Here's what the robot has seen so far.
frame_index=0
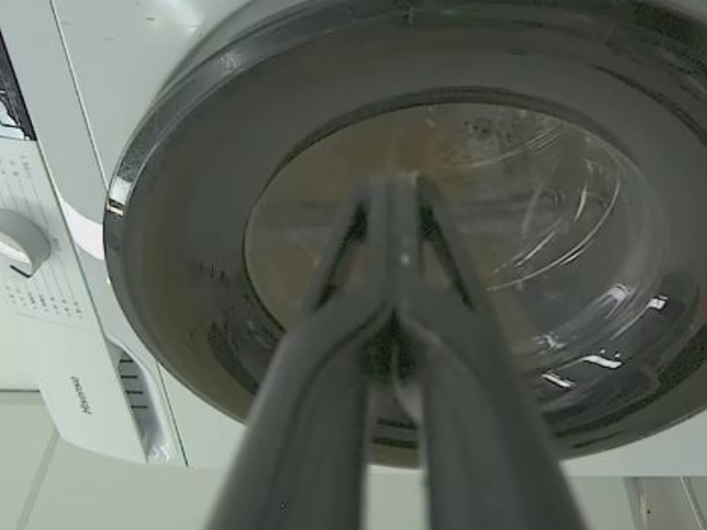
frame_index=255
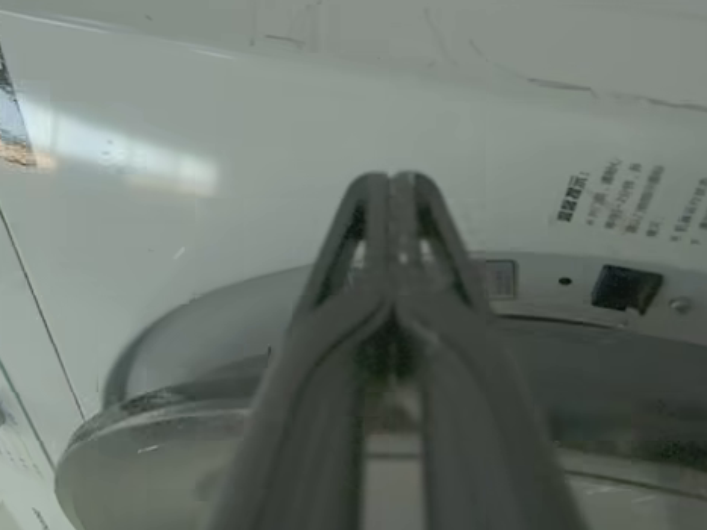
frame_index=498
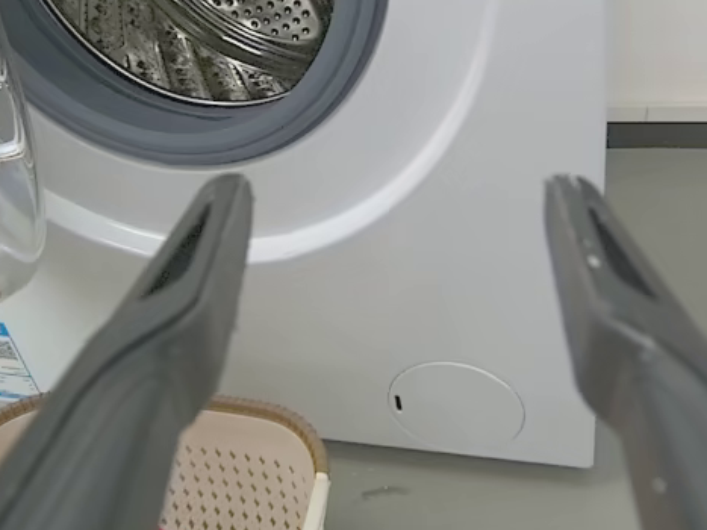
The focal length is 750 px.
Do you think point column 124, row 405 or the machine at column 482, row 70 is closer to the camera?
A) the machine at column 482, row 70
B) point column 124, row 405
B) point column 124, row 405
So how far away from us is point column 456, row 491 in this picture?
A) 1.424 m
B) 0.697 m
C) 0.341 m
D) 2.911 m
B) 0.697 m
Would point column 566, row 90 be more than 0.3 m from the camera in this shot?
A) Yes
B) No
A) Yes
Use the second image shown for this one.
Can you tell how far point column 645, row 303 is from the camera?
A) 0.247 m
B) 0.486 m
A) 0.247 m
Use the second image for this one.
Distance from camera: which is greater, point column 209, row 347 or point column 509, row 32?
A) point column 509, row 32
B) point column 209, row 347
B) point column 209, row 347
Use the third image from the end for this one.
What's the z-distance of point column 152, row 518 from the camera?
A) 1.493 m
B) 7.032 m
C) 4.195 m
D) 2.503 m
A) 1.493 m
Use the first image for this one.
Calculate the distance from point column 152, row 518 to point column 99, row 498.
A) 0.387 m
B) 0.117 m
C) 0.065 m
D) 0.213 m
B) 0.117 m
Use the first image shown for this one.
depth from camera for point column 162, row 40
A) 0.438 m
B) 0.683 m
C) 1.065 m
A) 0.438 m
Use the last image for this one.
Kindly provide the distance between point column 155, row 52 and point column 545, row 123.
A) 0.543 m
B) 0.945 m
A) 0.543 m
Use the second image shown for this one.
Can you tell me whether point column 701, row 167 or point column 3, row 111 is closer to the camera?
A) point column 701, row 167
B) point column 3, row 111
A) point column 701, row 167
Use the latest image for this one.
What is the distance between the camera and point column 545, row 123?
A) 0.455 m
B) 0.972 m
A) 0.455 m
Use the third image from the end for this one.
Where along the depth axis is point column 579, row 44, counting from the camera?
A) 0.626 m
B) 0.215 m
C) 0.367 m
C) 0.367 m
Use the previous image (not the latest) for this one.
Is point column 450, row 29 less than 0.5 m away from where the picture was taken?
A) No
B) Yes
B) Yes
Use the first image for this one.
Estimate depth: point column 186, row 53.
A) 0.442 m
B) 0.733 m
A) 0.442 m
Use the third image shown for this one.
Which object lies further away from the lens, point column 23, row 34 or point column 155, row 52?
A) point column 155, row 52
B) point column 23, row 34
A) point column 155, row 52
